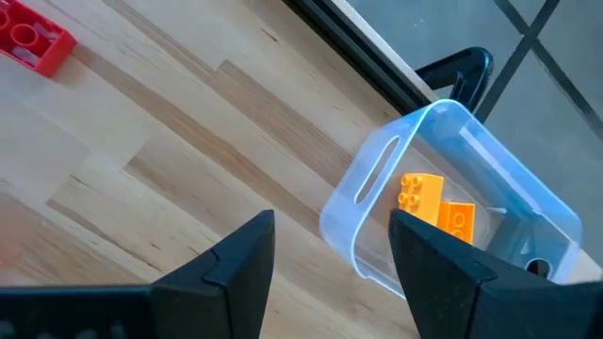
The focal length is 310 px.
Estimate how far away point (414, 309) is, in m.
0.09
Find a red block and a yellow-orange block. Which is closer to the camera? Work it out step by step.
Red block: at (39, 43), depth ≈ 18.5 cm
Yellow-orange block: at (419, 198), depth ≈ 26.3 cm
Compare the depths: 18.5 < 26.3
Answer: red block
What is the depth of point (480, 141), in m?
0.24
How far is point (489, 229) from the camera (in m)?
0.33
